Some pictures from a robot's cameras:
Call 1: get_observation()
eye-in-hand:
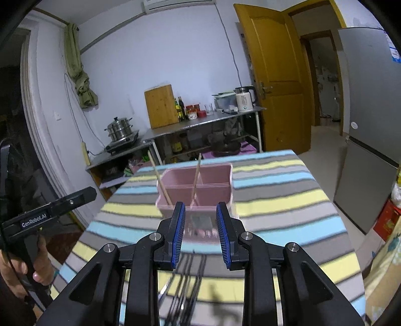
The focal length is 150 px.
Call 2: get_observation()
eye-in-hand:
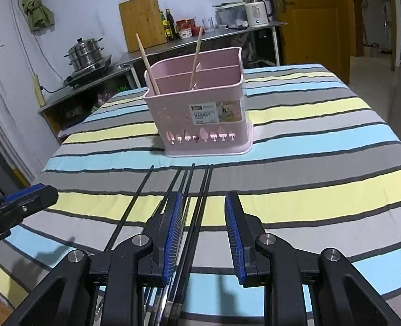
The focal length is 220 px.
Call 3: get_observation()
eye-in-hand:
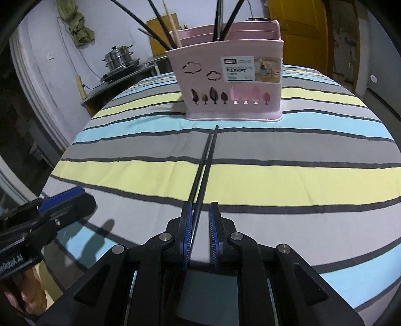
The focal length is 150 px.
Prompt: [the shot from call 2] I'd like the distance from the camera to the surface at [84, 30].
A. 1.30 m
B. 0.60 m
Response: A

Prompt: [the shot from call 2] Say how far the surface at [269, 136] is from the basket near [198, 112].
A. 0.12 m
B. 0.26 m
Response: A

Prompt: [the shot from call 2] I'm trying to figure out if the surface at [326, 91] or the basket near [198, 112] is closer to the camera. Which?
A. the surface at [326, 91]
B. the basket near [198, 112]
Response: B

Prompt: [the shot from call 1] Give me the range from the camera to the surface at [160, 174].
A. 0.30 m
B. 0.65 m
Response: B

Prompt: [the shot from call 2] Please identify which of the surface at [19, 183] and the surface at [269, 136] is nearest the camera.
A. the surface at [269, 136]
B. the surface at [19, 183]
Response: A

